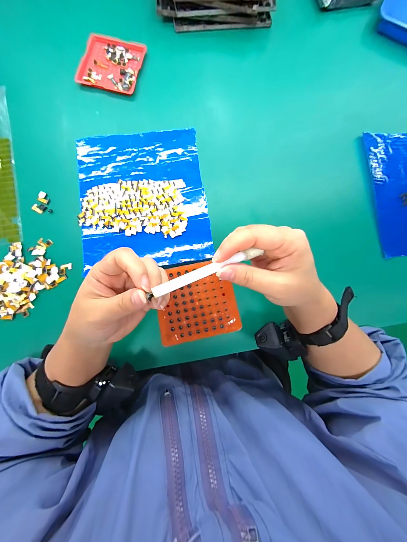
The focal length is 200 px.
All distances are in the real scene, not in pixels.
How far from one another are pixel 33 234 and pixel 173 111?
0.306 metres

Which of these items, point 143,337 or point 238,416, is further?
point 143,337

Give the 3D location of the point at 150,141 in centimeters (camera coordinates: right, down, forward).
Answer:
(-8.7, -21.4, 33.0)

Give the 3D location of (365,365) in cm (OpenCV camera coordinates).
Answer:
(19.9, 11.6, 24.4)

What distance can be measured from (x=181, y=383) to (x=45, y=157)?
404mm

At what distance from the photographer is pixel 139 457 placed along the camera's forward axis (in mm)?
183

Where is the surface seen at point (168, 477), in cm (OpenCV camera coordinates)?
(-3.1, 18.3, 17.6)

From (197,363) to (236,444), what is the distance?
0.425ft

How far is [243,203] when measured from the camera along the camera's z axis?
0.335 m

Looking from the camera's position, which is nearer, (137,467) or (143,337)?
(137,467)

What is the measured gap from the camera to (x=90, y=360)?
20.9 centimetres

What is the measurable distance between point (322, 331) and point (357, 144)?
1.153 feet

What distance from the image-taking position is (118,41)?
1.154ft

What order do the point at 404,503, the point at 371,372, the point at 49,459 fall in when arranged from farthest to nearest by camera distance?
1. the point at 371,372
2. the point at 49,459
3. the point at 404,503

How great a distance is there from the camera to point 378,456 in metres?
0.176

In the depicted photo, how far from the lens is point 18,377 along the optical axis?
0.212 meters

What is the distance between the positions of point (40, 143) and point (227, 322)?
411 mm

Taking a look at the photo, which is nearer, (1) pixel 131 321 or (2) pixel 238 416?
(1) pixel 131 321

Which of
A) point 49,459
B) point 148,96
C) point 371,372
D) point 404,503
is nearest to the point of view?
point 404,503

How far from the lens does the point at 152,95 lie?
35.0cm

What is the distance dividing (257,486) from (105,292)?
21.3cm

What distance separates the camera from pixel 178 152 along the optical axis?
0.331m

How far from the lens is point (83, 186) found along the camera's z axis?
317mm
